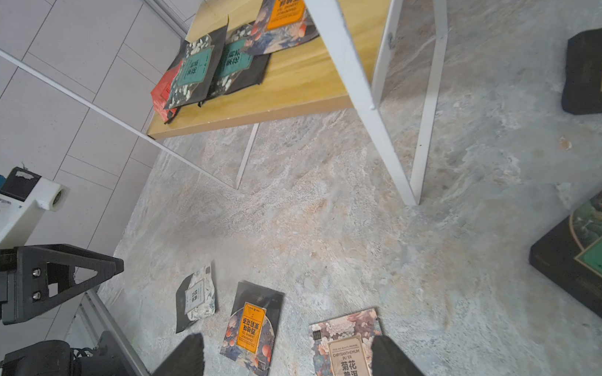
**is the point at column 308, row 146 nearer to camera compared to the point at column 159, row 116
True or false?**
false

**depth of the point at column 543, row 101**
I'd estimate 0.240 m.

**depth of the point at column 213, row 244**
Close to 0.415 m.

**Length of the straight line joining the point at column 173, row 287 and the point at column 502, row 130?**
I get 0.510 m.

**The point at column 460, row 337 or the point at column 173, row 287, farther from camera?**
Farther: the point at column 173, row 287

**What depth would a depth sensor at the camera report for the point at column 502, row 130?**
Roughly 0.249 m.

